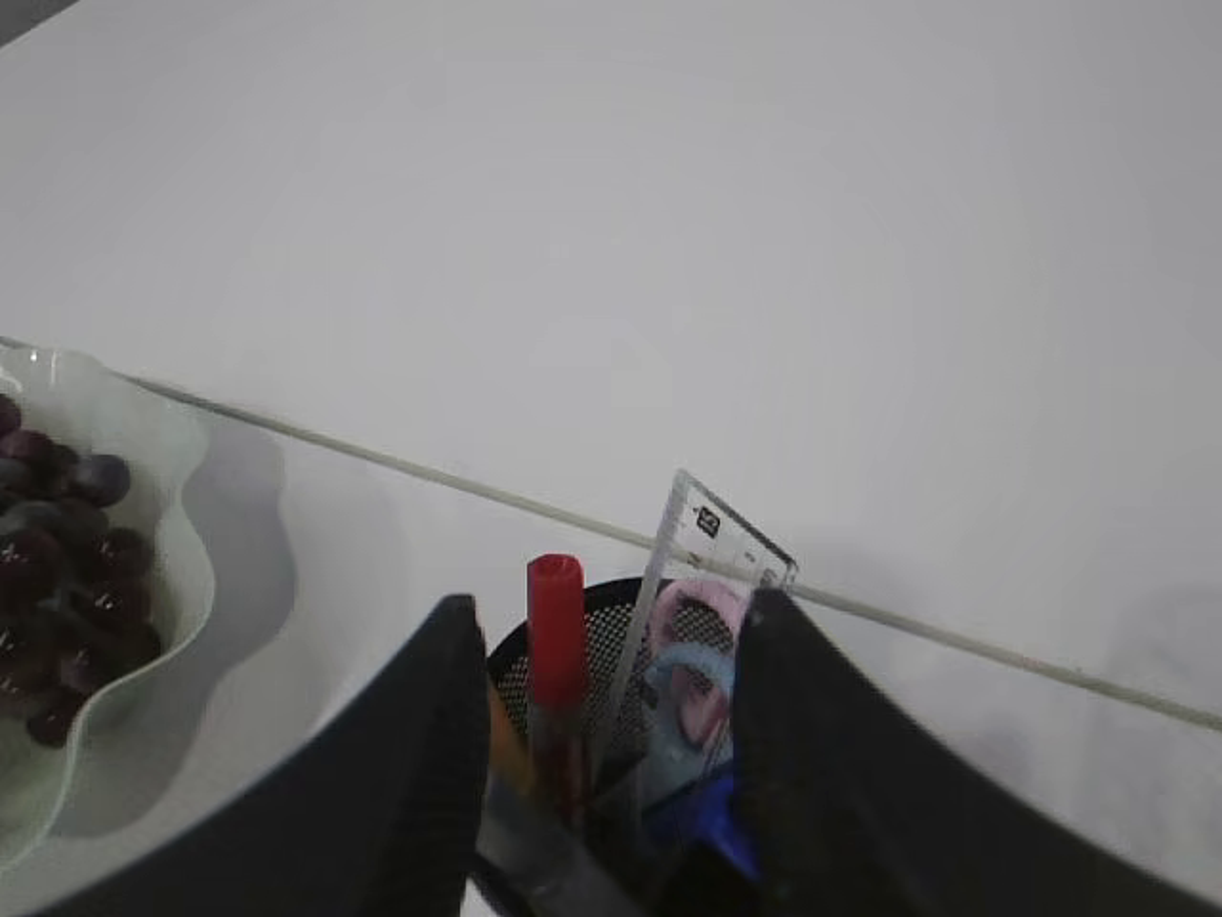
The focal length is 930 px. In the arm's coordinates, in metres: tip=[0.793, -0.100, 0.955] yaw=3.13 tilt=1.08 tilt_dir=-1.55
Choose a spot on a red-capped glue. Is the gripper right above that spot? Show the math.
Red-capped glue: pixel (558, 642)
Going straight down, the gripper lands at: (631, 836)
Offset right in the image: about -0.013 m
Offset up in the image: about 0.029 m
Image right, in the arm's axes = (cos(yaw), sin(yaw)) = (cos(3.13), sin(3.13)) = (-1.000, 0.012)
Image up, in the arm's axes = (-sin(yaw), cos(yaw)) = (-0.012, -1.000)
Move = offset right * image right + offset up * image up = -0.013 * (-1.000, 0.012) + 0.029 * (-0.012, -1.000) = (0.013, -0.029) m
Goal = tip + move = (0.793, -0.100) + (0.013, -0.029) = (0.806, -0.129) m
Length of the move = sqrt(0.013^2 + (-0.029)^2) = 0.032 m
Lined up (within 0.02 m)? 0.032 >= 0.02, so no
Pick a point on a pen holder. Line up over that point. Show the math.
Pen holder: pixel (615, 621)
Going straight down, the gripper lands at: (631, 836)
Offset right in the image: about -0.001 m
Offset up in the image: about 0.040 m
Image right, in the arm's axes = (cos(yaw), sin(yaw)) = (cos(3.13), sin(3.13)) = (-1.000, 0.012)
Image up, in the arm's axes = (-sin(yaw), cos(yaw)) = (-0.012, -1.000)
Move = offset right * image right + offset up * image up = -0.001 * (-1.000, 0.012) + 0.040 * (-0.012, -1.000) = (0.001, -0.040) m
Goal = tip + move = (0.793, -0.100) + (0.001, -0.040) = (0.794, -0.140) m
Length of the move = sqrt(0.001^2 + (-0.040)^2) = 0.040 m
Lined up before moving (within 0.02 m)? 0.040 >= 0.02, so no
